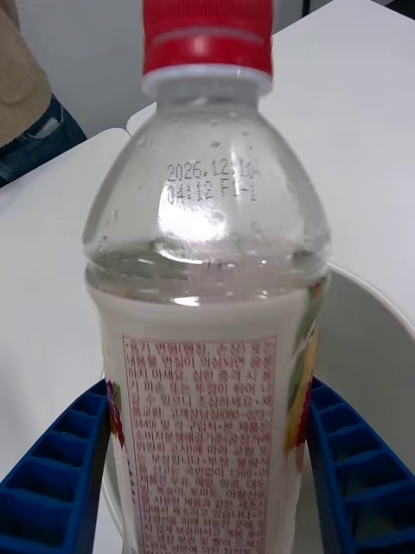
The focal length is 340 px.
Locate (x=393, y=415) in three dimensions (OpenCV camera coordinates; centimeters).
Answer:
(13.8, 9.9, 24.4)

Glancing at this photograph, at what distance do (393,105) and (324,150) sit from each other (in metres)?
0.16

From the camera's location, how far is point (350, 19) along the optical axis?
711 millimetres

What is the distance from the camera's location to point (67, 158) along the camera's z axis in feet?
2.16

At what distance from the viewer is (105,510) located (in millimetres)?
383

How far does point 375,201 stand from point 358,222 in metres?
0.05

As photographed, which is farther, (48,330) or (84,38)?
(84,38)

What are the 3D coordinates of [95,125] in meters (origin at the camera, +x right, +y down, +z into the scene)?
(-0.443, -0.632, 1.380)

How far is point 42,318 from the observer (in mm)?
506

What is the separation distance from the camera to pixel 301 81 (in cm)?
64.9

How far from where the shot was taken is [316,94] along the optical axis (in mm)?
626

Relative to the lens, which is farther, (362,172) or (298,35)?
(298,35)

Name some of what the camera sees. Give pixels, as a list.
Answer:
- bottle [208, 286]

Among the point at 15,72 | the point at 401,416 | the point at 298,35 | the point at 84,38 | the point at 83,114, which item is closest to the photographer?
the point at 401,416

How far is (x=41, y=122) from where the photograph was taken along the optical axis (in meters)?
0.63

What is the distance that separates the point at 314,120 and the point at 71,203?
1.497ft

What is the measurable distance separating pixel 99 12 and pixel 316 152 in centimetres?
103.8

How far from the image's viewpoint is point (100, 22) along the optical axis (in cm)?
114.6
